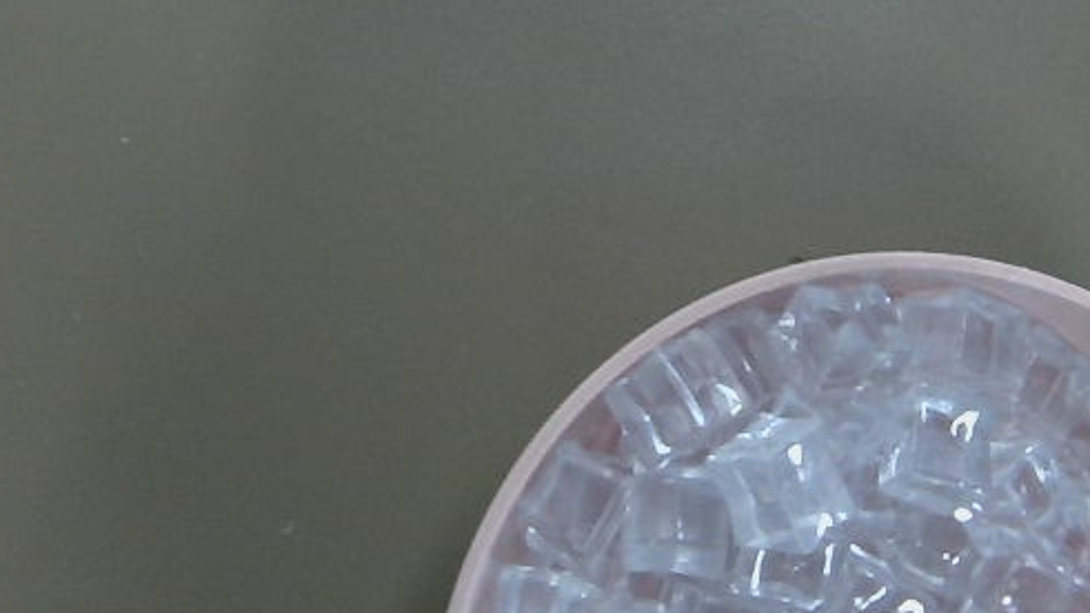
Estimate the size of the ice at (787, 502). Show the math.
Physical size ≈ 3.2 cm
Edges: (755, 421), (806, 551)
Size in the image = √((806 − 755)² + (551 − 421)²) = 140 px
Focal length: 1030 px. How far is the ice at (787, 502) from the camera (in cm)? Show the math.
Depth = focal length × physical size ÷ size in the image = 1030 × 3.2 ÷ 140 = 23.5 cm
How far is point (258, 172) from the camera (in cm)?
30.7
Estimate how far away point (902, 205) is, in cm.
31.7
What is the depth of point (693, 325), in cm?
23.2
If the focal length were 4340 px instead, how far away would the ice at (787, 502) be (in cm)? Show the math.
Depth = focal length × physical size ÷ size in the image = 4340 × 3.2 ÷ 140 = 99.2 cm
